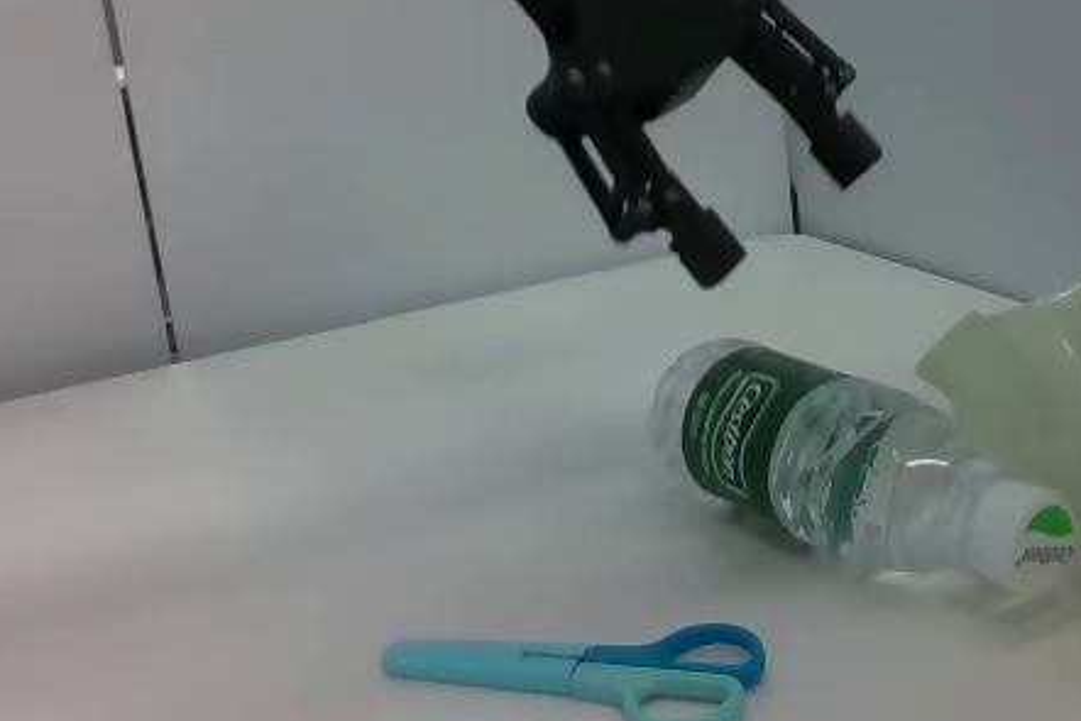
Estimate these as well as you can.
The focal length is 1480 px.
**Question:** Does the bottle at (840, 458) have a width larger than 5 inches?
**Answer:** no

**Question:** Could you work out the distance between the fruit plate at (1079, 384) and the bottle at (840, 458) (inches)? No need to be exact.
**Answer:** That's roughly 6 inches.

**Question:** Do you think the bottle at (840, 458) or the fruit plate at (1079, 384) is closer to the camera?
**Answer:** The closer one is the bottle.

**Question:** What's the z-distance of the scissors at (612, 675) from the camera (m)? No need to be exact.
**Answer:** The depth is 0.44 metres.

